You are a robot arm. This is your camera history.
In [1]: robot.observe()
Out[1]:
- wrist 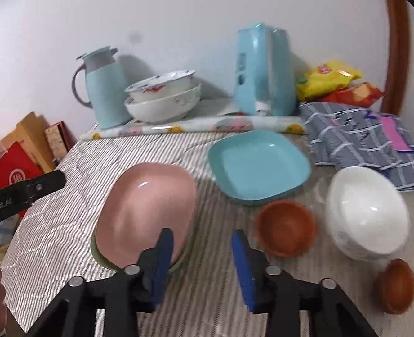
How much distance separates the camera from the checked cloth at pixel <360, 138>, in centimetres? 26 cm
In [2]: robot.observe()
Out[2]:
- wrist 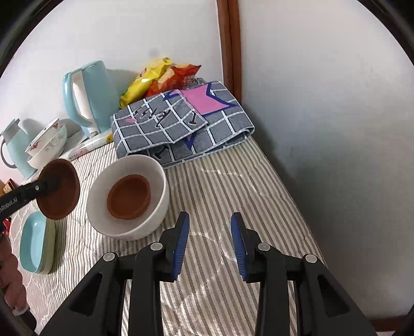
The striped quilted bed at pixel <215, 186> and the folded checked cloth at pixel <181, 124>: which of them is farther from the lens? the folded checked cloth
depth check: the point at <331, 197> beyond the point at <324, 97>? yes
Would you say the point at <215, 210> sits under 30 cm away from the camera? yes
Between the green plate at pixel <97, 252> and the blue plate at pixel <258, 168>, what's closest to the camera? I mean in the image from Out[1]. the green plate
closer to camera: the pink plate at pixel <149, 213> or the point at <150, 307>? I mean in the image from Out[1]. the point at <150, 307>
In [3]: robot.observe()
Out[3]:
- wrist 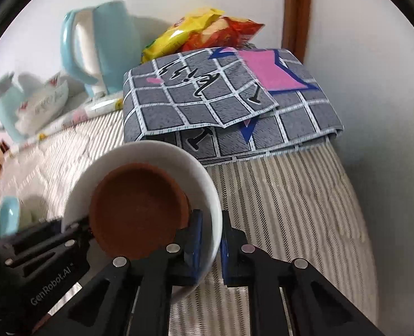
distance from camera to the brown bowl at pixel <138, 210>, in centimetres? 12 cm
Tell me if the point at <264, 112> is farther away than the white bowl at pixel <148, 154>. yes
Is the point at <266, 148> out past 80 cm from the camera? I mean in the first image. no
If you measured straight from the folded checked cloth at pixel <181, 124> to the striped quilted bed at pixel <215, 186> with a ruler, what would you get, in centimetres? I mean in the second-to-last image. 14 cm
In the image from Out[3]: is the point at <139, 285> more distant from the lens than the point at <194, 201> no
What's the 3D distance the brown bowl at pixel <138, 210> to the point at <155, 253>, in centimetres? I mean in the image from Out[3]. 5 cm
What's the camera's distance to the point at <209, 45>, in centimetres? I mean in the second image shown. 40 cm
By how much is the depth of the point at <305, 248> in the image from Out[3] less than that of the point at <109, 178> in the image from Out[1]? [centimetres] 22 cm
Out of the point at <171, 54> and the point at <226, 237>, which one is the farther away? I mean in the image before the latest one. the point at <171, 54>
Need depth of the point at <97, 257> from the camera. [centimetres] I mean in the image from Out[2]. 18 cm
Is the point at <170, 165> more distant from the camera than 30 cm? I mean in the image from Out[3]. no
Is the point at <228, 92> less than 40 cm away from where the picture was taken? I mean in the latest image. yes
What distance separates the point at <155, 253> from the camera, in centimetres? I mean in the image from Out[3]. 7 cm
